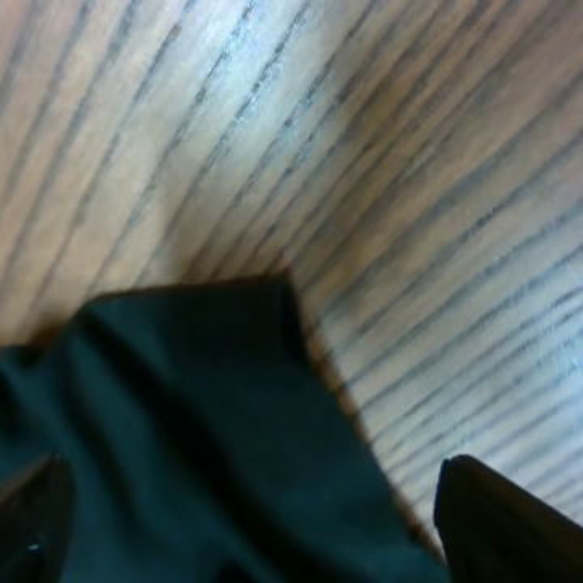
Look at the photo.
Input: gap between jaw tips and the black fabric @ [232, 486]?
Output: I estimate 2.4 inches.
